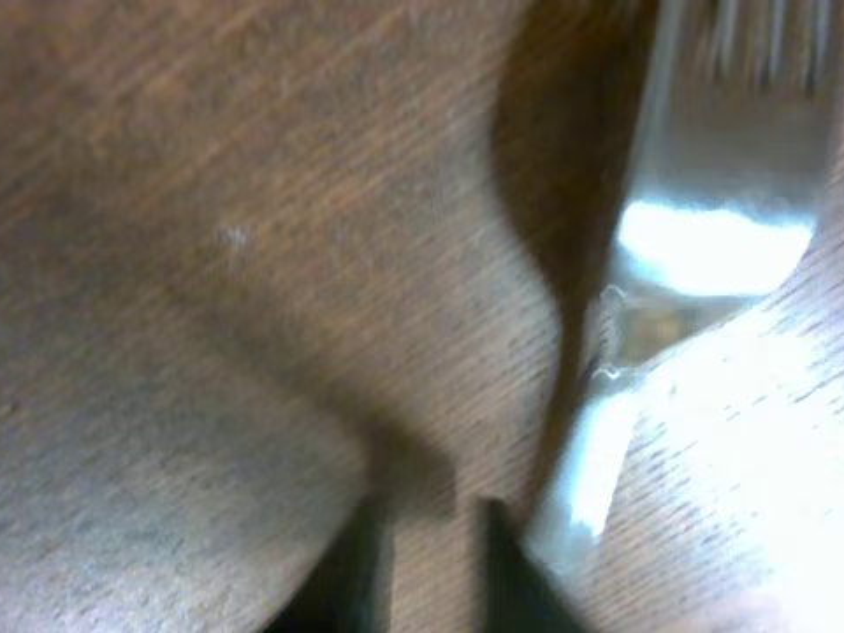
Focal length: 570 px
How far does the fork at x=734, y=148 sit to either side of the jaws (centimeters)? 4.3 centimeters right, roughly.
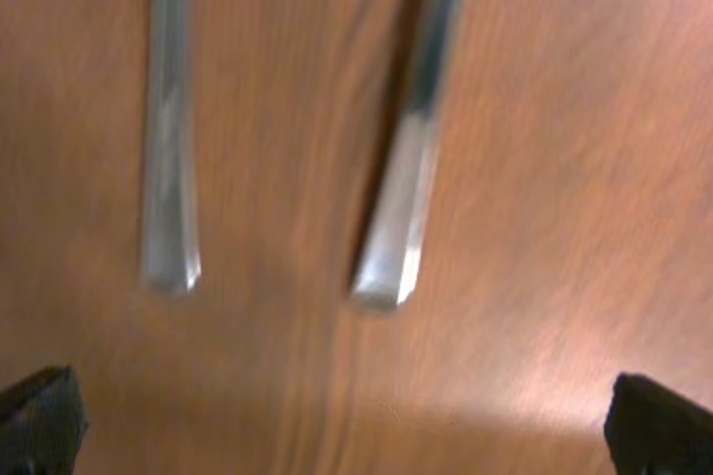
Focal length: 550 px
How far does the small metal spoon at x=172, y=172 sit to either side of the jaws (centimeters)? 5.6 centimeters left, roughly.
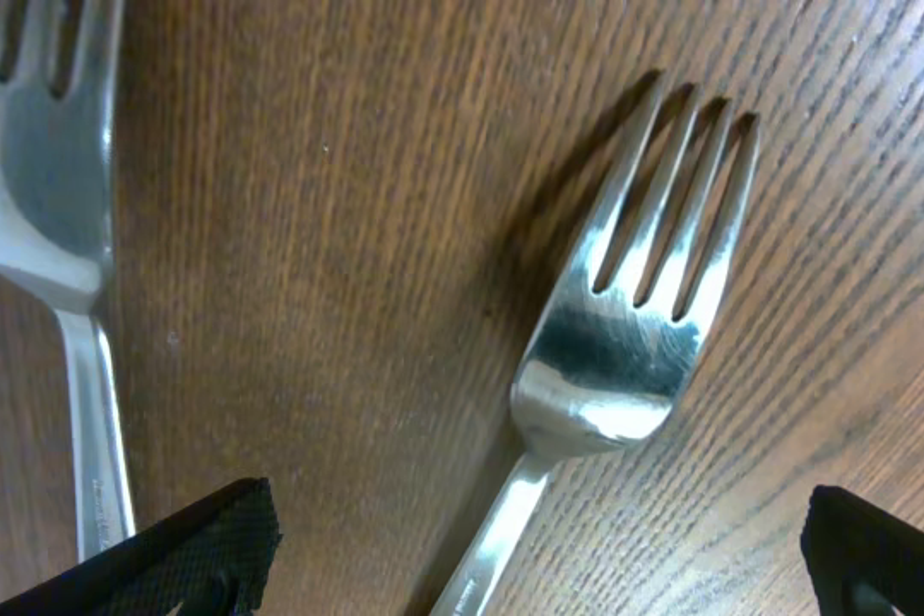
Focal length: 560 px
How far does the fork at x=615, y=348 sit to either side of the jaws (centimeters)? 1.3 centimeters right, roughly.
